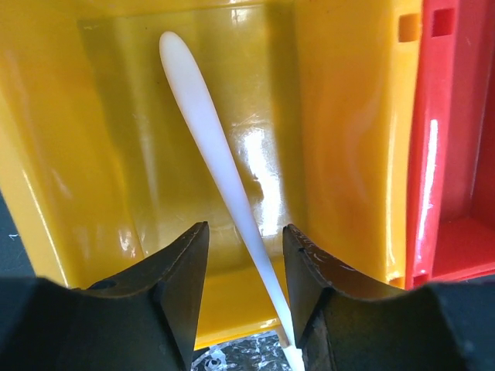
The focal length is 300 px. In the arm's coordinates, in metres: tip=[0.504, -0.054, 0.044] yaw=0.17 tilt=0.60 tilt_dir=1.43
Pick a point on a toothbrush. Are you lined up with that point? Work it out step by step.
Toothbrush: at (188, 85)
Where the gripper would land if it went straight down: (244, 227)
Gap right in the picture: about -0.024 m
Gap up in the picture: about 0.066 m
Picture right, in the arm's axes = (cos(yaw), sin(yaw)) = (cos(0.17), sin(0.17)) = (0.986, 0.169)
Picture up, in the arm's axes = (-sin(yaw), cos(yaw)) = (-0.169, 0.986)
Move = gap right * picture right + gap up * picture up = -0.024 * (0.986, 0.169) + 0.066 * (-0.169, 0.986) = (-0.035, 0.061) m
New position = tip + move = (0.504, -0.054) + (-0.035, 0.061) = (0.469, 0.007) m
Distance to move = sqrt((-0.035)^2 + 0.061^2) = 0.070 m
Lined up (within 0.02 m)? 0.070 >= 0.02, so no
